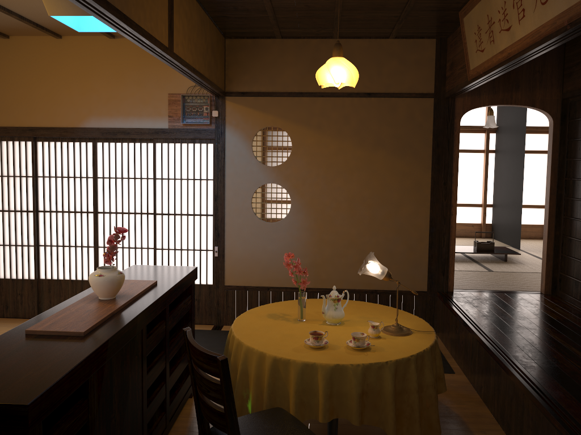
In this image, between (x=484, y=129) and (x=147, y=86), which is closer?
(x=147, y=86)

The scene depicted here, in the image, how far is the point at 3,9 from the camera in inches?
170

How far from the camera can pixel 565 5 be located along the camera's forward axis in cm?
253

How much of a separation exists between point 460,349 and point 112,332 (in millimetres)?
3163

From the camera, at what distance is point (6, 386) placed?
1.71 metres

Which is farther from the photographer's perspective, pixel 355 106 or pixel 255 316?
pixel 355 106

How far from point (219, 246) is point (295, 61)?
209 centimetres

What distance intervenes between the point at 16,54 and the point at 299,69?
3.02 meters

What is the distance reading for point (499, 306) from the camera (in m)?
4.74

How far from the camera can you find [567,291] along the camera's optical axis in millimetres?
4990

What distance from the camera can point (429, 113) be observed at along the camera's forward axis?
16.8 ft

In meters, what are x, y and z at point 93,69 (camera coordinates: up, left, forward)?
(1.41, 2.07, 5.31)

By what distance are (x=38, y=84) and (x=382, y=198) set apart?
3.84 meters

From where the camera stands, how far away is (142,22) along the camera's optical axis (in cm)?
282

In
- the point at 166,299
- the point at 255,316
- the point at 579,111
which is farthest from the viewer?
the point at 579,111

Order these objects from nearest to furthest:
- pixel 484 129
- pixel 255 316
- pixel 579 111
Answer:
1. pixel 255 316
2. pixel 579 111
3. pixel 484 129

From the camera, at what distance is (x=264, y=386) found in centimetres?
281

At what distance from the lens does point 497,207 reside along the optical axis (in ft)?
29.7

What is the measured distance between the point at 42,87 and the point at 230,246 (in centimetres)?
263

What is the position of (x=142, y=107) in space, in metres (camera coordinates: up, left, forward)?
(1.00, 1.56, 5.30)

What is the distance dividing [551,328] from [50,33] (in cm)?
540

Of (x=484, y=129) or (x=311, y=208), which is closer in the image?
(x=311, y=208)

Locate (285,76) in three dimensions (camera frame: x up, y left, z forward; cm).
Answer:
(131, 6, 519)
